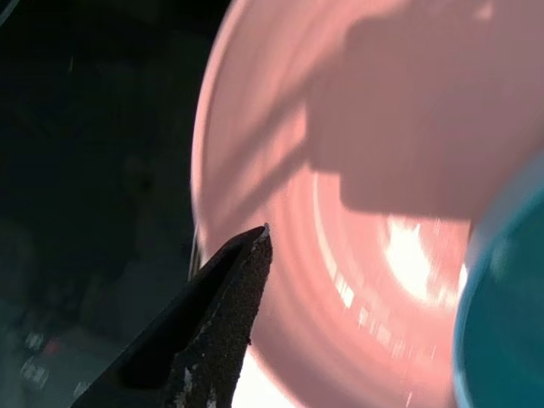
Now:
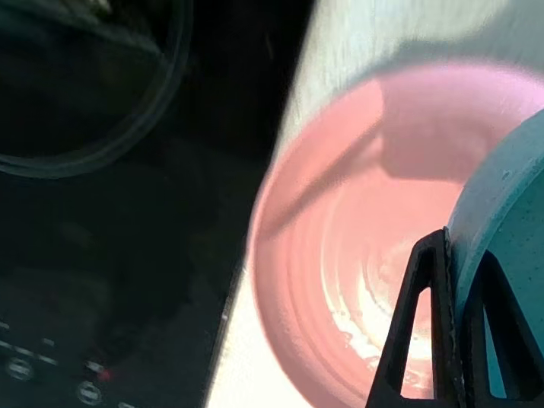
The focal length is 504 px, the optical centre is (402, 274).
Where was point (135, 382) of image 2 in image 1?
[87, 359]
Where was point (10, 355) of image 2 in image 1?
out of view
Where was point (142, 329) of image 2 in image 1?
[83, 293]
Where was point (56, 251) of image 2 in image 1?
out of view
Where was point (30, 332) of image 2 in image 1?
out of view
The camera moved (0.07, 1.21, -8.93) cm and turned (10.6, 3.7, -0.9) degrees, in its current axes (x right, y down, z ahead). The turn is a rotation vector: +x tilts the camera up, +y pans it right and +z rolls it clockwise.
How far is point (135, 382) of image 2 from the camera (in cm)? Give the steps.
Match in image 1: (87, 359)
Lens distortion: small
Corrected for the turn = (87, 359) rotated by (-10.6, -3.7, 0.9) degrees = (20, 460)
Parallax in x = 20 - 135 = -115 px
Pixels from centre = 20 - 402 = -382 px
Depth = (focal length * move right - pixels from centre * move ahead) / parallax = (504 * 0.07 - (-382) * (-8.93)) / (-115) = (35.28 - 3411.26) / (-115) = -3375.98 / (-115) = 29.4 cm
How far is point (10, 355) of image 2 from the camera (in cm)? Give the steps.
Match in image 1: out of view, so can't triangulate
Estimated depth ≈ 29.2 cm
